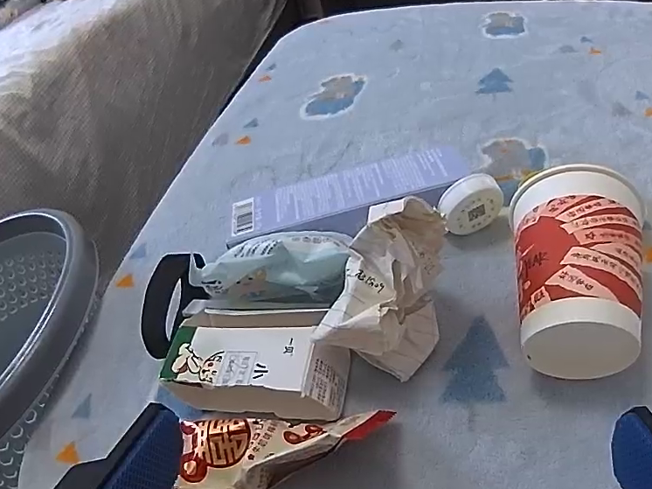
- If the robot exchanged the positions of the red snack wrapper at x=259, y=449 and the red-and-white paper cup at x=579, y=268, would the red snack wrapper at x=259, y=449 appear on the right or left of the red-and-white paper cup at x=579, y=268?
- right
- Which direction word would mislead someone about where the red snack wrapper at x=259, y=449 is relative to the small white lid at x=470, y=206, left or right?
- right
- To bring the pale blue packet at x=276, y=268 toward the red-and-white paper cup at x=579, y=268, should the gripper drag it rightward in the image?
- yes
